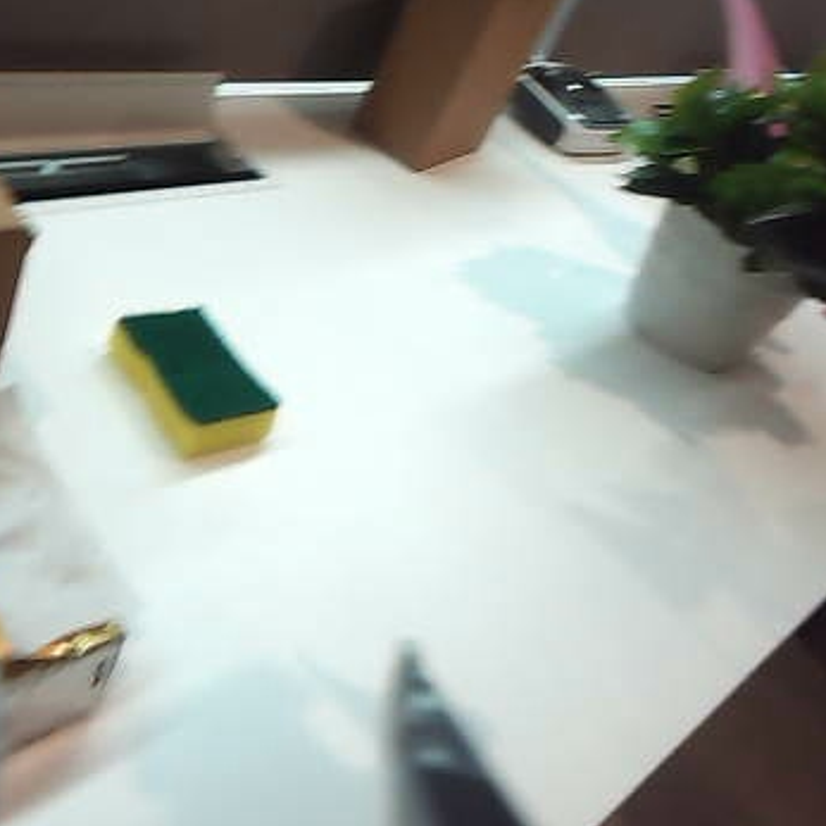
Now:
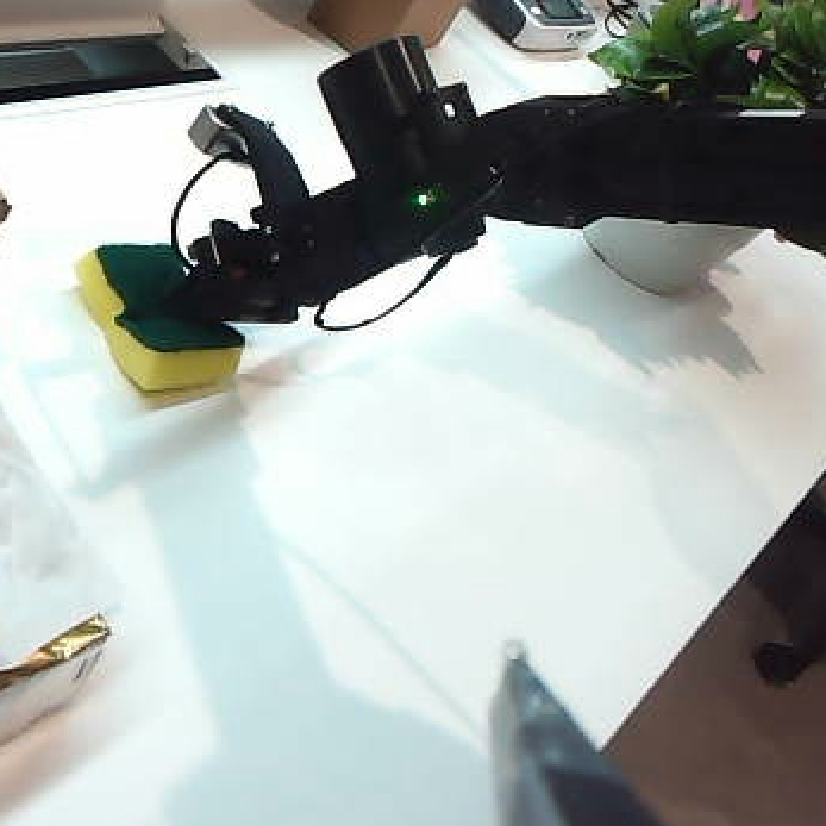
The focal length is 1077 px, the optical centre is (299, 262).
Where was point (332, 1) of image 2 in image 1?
[373, 111]
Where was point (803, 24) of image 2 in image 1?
[820, 95]
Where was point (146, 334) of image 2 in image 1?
[183, 399]
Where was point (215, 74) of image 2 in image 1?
[261, 175]
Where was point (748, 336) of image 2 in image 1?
[802, 412]
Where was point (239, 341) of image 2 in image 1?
[271, 405]
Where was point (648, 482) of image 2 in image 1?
[692, 545]
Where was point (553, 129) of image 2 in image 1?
moved
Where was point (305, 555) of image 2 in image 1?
[331, 596]
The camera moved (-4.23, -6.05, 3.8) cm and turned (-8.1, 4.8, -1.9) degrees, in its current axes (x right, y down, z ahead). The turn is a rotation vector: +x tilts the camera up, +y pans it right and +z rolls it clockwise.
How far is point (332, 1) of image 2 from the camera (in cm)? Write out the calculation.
Match in image 1: (373, 111)
Lens distortion: small
Without the rotation = (373, 111) rotated by (8.1, -4.8, 1.9) degrees = (291, -47)
Shift in y = -47 − 1 = -48 px
Pixels from centre = -47 − 262 = -309 px
Depth = (focal length × move down − pixels from centre × move ahead) ÷ shift = (1077 × (-6.05) − (-309) × 3.8) ÷ (-48) = (-6515.85 − (-1174.2)) ÷ (-48) = -5341.65 ÷ (-48) = 111.3 cm
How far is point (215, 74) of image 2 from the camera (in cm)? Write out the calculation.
Match in image 1: (261, 175)
Lens distortion: small
Without the rotation = (261, 175) rotated by (8.1, -4.8, 1.9) degrees = (174, 15)
Shift in y = 15 − 74 = -59 px
Pixels from centre = 15 − 262 = -247 px
Depth = (focal length × move down − pixels from centre × move ahead) ÷ shift = (1077 × (-6.05) − (-247) × 3.8) ÷ (-59) = (-6515.85 − (-938.6)) ÷ (-59) = -5577.25 ÷ (-59) = 94.5 cm
